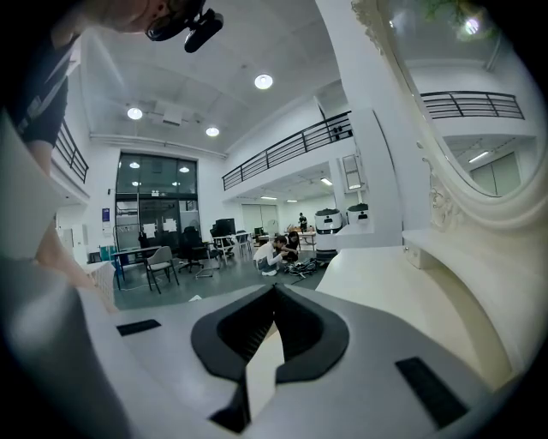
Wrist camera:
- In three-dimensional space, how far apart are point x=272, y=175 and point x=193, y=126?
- 3.88 meters.
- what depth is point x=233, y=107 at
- 3.77 meters.
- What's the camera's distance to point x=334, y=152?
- 2.87 meters.
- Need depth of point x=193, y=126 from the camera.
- 4.00 meters.
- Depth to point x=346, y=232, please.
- 1.20 meters.
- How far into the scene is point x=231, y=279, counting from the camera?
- 2.23 meters.
